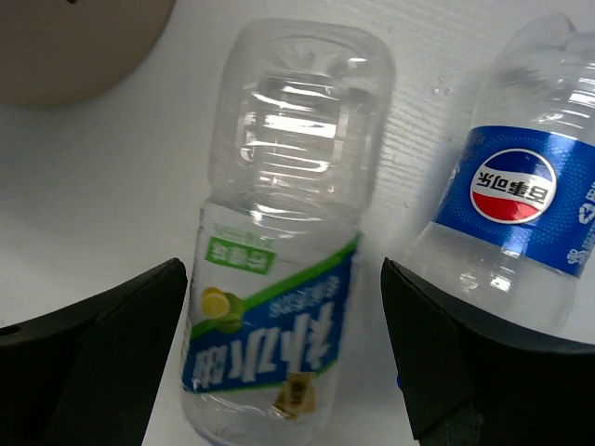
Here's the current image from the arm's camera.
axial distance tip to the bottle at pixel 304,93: 8 centimeters
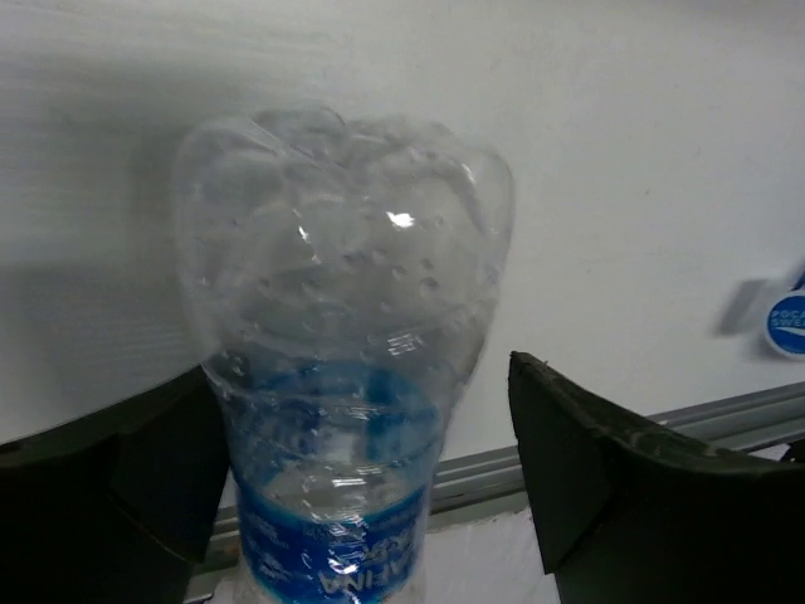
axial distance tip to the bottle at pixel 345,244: 2 centimeters
